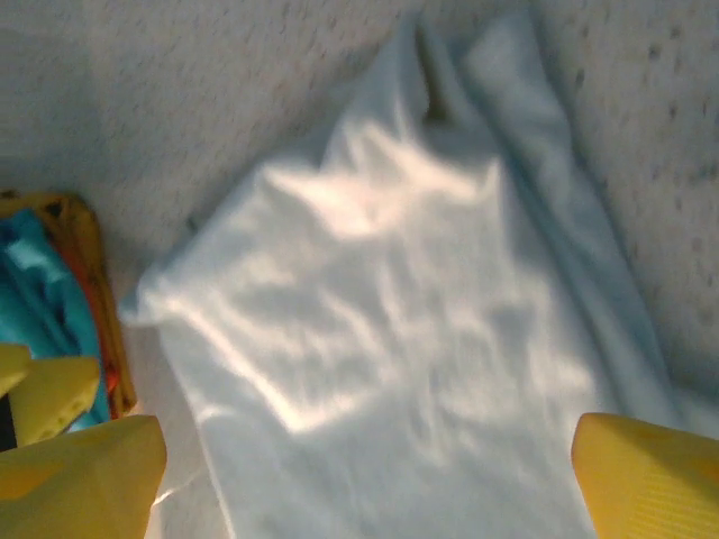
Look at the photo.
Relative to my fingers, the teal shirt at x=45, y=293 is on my left.
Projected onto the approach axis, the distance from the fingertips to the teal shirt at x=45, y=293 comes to twenty-three centimetres.
